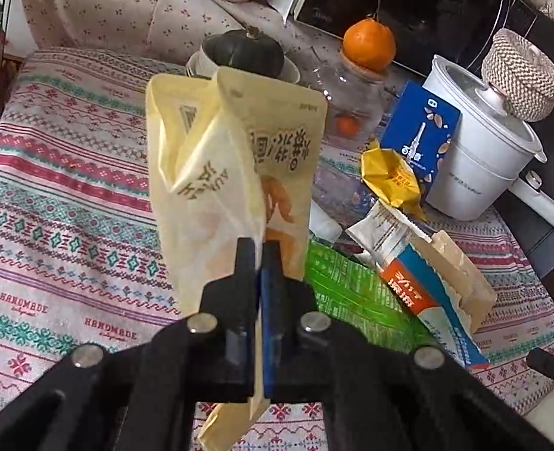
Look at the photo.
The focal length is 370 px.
Query: I'd like the distance from the camera to the yellow snack pouch at x=226, y=165. [meters] Format: JSON
Result: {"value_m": 0.119}
Query: closer to camera: the spot at pixel x=406, y=70 or the table at x=47, y=237? Format: JSON
Result: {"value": "table at x=47, y=237"}
Query: Which of the spot at pixel x=11, y=157 and the spot at pixel x=301, y=12 is at the front, depth-wise? Format: JSON
Result: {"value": "spot at pixel x=11, y=157"}
Query: Between the spot at pixel x=125, y=82 and the yellow snack pouch at x=226, y=165, how far is it, in meters? Format: JSON
Result: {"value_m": 0.414}
Query: Would the spot at pixel x=11, y=226 be more than 0.2 m from the camera in this shot? Format: JSON
Result: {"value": true}
Query: How far is the spot at pixel x=338, y=187 from where the picture was taken, in meters? Format: JSON
Result: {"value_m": 0.487}
